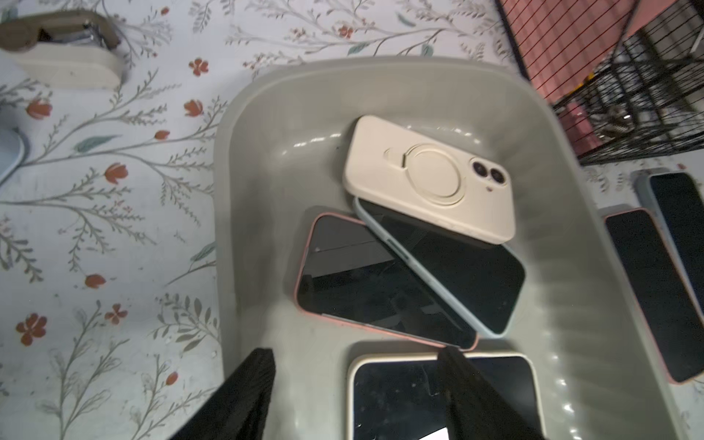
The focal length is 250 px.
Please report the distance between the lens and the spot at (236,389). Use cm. 7.1 cm
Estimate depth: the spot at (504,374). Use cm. 18.8 cm
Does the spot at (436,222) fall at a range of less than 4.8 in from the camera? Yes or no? no
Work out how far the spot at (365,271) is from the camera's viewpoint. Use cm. 18.9 cm
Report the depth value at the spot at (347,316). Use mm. 179 mm
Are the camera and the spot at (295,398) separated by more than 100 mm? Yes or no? yes
